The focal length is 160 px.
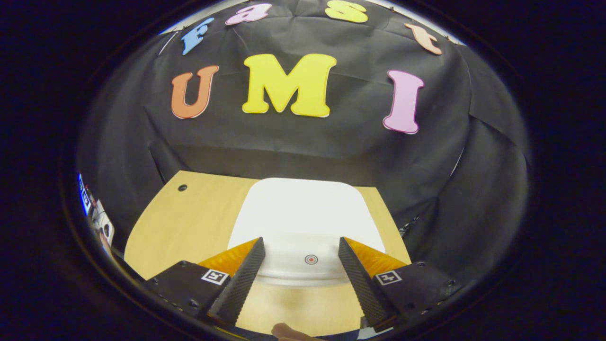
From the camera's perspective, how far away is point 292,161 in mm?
661

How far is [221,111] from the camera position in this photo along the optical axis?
521mm

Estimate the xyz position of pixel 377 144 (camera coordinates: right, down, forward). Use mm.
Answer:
(298, -150, 572)

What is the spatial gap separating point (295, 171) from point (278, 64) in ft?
1.749

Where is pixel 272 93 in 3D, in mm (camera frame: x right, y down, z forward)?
(-129, -360, 490)

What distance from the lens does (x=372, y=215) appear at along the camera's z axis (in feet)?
1.926

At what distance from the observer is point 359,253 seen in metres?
0.112

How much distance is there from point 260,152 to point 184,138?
451mm

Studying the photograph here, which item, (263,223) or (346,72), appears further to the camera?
(346,72)

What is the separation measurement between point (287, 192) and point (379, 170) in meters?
0.559

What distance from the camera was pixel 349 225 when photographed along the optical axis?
0.658 feet

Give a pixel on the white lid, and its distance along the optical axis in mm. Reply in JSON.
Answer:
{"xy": [306, 213], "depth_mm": 219}

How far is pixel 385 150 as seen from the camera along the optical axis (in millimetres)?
589

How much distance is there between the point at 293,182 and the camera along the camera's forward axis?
285mm

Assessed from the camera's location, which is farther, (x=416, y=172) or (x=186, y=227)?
(x=416, y=172)

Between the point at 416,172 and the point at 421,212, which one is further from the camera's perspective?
the point at 421,212

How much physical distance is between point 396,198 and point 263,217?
0.775 metres

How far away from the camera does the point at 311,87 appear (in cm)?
47.0
